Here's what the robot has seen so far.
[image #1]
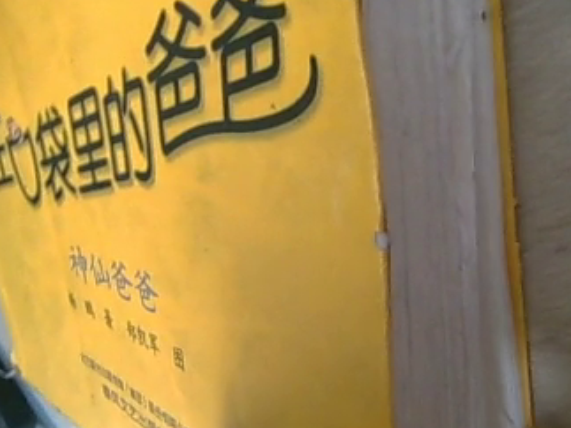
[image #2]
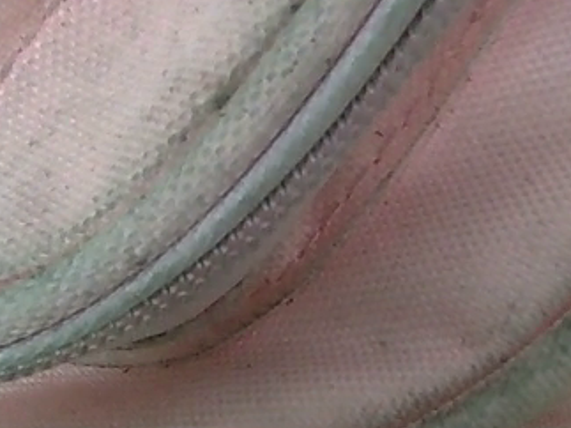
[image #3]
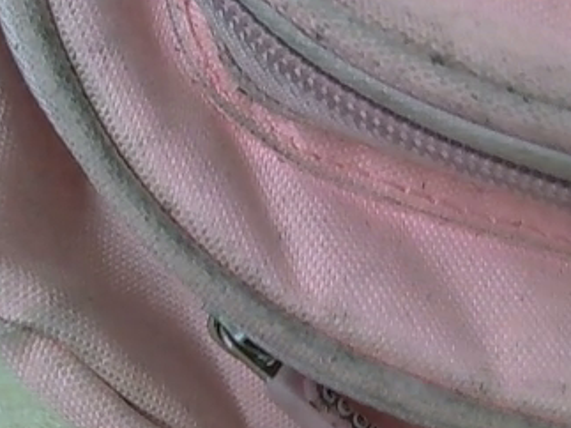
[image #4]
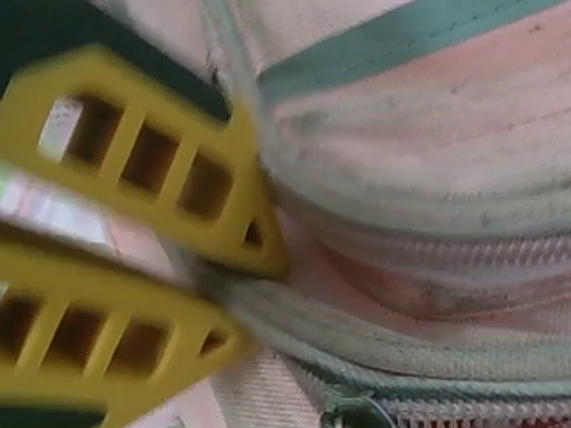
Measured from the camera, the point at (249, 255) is 12.1 cm away.
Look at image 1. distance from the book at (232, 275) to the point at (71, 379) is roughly 8.9 cm
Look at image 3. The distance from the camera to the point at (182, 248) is 9.2 cm.
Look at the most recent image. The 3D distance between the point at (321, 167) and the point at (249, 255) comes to 2.0 cm.
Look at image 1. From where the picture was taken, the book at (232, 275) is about 8.8 cm away.
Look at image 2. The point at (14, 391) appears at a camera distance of 7.3 cm.
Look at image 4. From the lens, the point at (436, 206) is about 10.0 cm away.
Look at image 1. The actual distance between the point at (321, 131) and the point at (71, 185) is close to 6.8 cm.
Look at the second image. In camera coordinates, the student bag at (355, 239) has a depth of 6.8 cm.
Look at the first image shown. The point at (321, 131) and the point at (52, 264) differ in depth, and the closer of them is the point at (321, 131).
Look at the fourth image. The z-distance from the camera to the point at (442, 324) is 10.3 cm.
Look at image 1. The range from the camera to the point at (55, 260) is 14.2 cm.
